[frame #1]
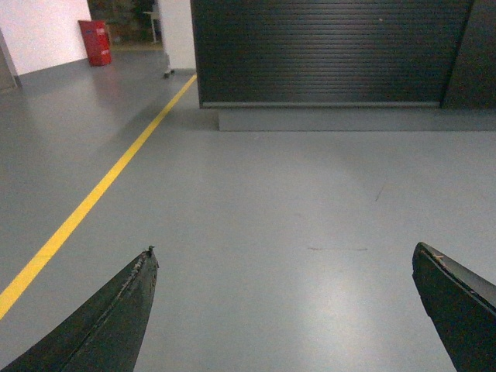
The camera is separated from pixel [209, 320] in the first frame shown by 0.742 meters.
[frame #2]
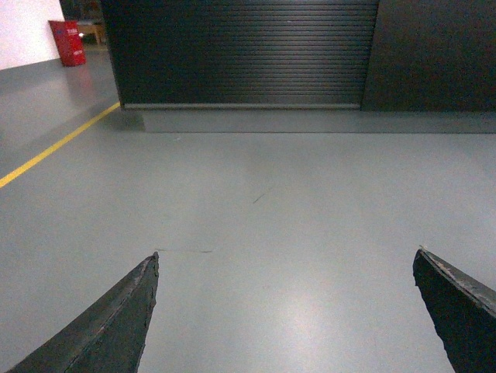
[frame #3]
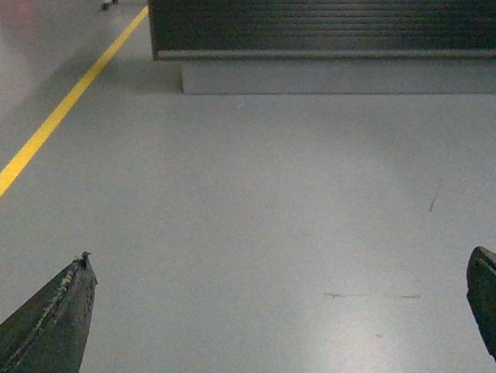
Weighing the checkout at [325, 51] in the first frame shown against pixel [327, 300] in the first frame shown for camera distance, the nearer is pixel [327, 300] in the first frame shown.
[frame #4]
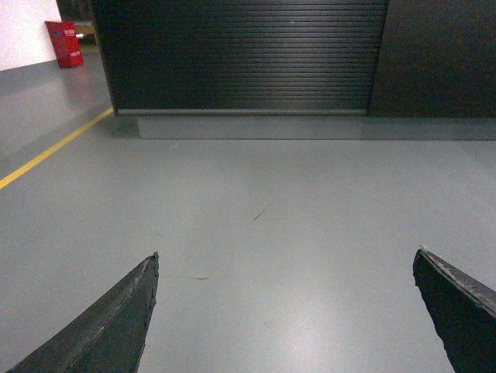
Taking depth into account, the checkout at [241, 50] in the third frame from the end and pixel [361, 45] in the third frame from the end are 0.619 meters apart.
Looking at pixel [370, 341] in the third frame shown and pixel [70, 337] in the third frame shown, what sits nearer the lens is pixel [70, 337] in the third frame shown.
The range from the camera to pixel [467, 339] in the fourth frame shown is 0.076 meters.
